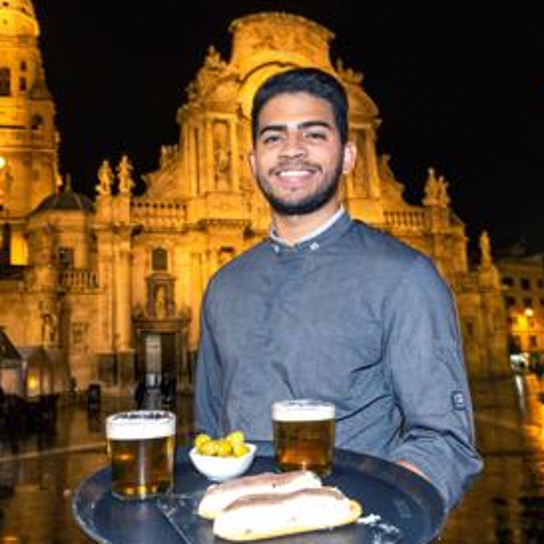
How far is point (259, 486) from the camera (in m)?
1.64
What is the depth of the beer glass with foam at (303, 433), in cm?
193.9
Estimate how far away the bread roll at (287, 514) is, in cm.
144.0
